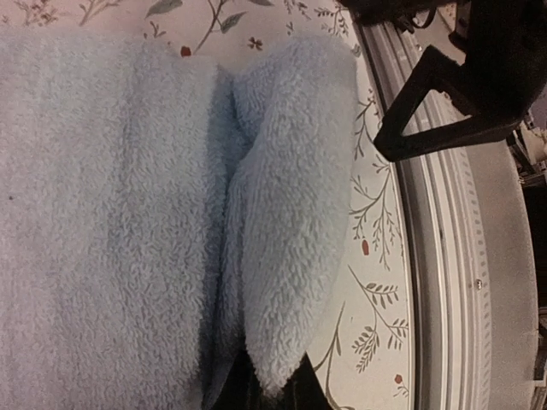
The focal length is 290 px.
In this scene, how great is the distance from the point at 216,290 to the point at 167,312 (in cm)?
1.8

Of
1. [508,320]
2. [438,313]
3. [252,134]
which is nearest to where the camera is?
[252,134]

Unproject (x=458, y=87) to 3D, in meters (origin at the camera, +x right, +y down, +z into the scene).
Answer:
(0.103, -0.062, 0.129)

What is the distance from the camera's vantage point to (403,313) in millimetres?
158

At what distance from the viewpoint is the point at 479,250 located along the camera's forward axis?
9.55 inches

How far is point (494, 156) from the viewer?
379 mm

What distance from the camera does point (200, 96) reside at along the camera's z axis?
112 mm

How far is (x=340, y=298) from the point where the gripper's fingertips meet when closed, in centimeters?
5.3

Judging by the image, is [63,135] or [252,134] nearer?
[63,135]

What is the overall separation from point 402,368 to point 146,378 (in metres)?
0.149

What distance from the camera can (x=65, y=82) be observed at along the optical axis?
0.079 metres

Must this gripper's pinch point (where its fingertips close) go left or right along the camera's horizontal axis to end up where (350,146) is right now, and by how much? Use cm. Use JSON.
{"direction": "right", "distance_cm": 2.3}

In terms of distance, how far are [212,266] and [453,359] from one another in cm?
21.7

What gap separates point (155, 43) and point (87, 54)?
3.5 centimetres

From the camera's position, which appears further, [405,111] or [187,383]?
[405,111]

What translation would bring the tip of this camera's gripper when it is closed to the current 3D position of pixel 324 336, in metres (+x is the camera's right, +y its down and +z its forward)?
(0.024, 0.011, 0.030)

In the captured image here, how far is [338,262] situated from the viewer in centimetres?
7.5

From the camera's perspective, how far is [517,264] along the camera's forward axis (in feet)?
1.141

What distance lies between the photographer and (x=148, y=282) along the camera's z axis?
82 mm

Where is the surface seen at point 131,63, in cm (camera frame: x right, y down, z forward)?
(-5.5, -5.4, 9.7)

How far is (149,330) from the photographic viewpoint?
0.079 m

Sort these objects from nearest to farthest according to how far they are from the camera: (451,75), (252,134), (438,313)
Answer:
(252,134) < (451,75) < (438,313)

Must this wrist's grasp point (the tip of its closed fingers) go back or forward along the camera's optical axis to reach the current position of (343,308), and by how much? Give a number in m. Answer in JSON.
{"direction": "forward", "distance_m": 0.040}

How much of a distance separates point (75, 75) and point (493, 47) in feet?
0.587

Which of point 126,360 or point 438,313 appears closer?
point 126,360

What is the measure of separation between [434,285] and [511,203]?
1.202ft

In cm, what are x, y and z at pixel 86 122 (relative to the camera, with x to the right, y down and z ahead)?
(-6.1, -2.6, 8.2)
